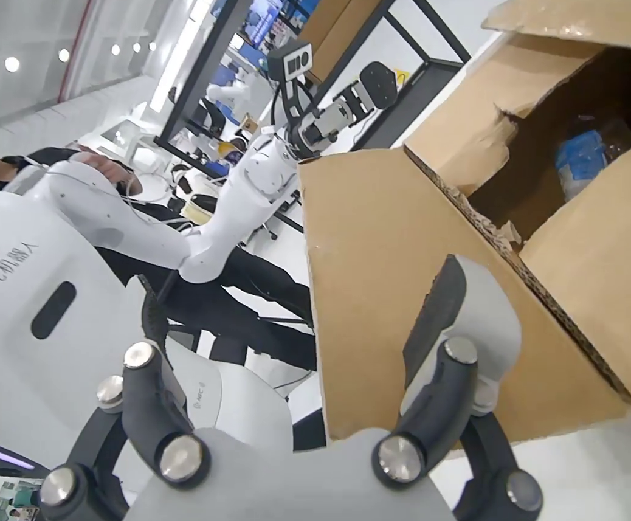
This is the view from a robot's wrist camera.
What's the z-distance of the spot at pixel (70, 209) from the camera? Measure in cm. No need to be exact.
45
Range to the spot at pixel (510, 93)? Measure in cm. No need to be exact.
23
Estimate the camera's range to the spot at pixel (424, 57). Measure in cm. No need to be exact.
104
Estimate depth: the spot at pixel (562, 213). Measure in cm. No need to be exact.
18
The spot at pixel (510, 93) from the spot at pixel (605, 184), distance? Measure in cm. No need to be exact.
12
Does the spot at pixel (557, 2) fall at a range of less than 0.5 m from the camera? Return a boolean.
true
